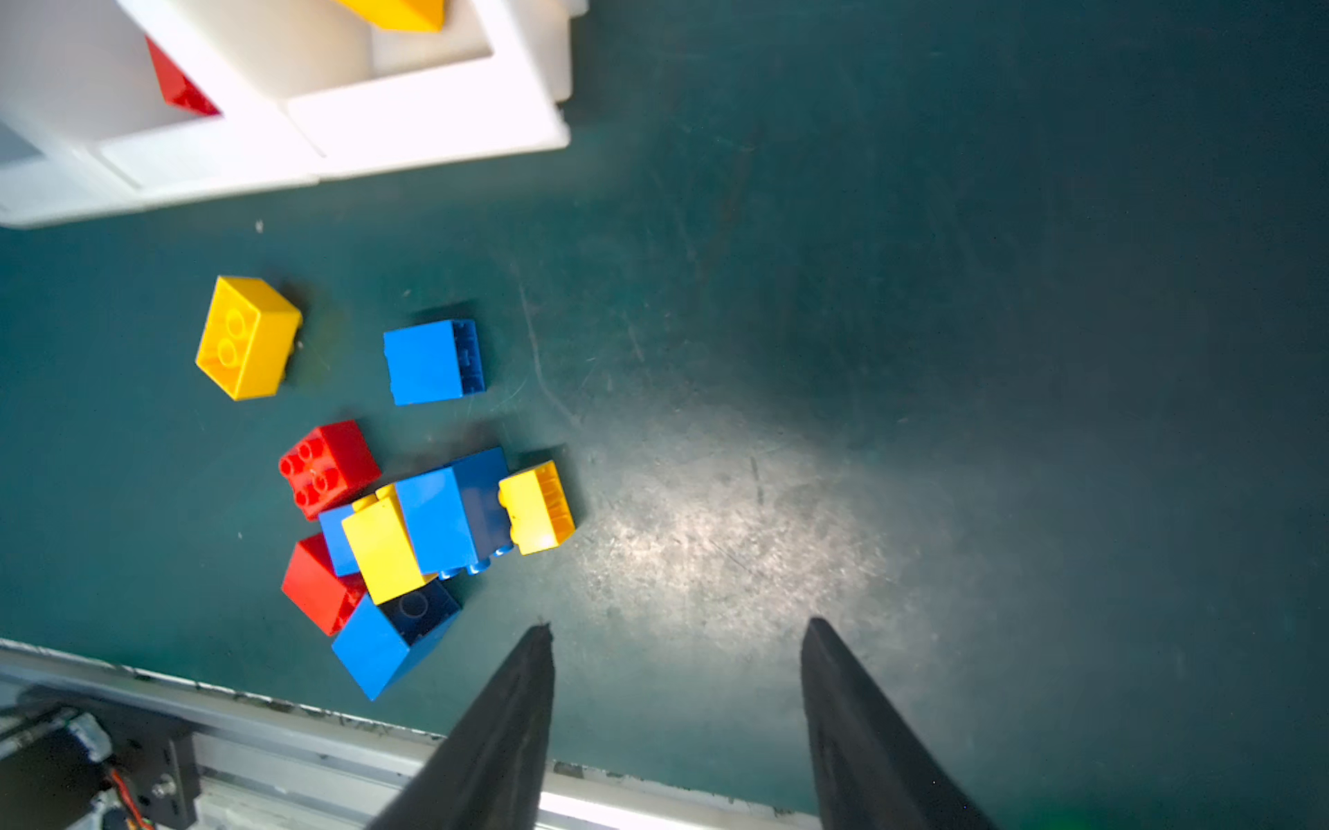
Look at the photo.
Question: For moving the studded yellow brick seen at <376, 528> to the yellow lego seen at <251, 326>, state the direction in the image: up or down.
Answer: up

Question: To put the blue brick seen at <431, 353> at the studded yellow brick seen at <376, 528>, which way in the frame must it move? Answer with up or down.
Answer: down

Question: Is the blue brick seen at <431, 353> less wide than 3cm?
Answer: no

